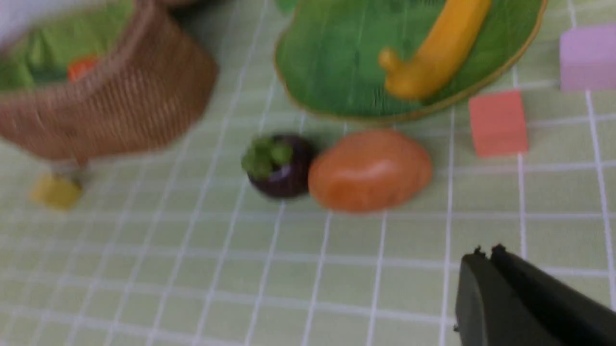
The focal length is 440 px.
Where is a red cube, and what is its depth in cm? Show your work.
Location: (497, 108)
Endpoints: (494, 93), (502, 154)
Span in the image = √((502 - 494)² + (154 - 93)²) = 62 px
Physical span ≈ 4.4 cm
Distance from the camera = focal length · physical span / span in the image = 440 · 4.4 / 62 = 31.2 cm
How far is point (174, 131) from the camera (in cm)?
49.4
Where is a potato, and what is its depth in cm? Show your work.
Location: (368, 174)
Endpoints: (308, 184), (429, 157)
Span in the image = √((429 - 308)² + (184 - 157)²) = 124 px
Physical span ≈ 9.1 cm
Distance from the camera = focal length · physical span / span in the image = 440 · 9.1 / 124 = 32.3 cm
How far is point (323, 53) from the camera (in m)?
0.466
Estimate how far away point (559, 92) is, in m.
0.329
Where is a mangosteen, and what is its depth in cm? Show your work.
Location: (281, 153)
Endpoints: (269, 197), (284, 133)
Span in the image = √((284 - 269)² + (197 - 133)²) = 66 px
Physical span ≈ 5.5 cm
Distance from the camera = focal length · physical span / span in the image = 440 · 5.5 / 66 = 36.7 cm
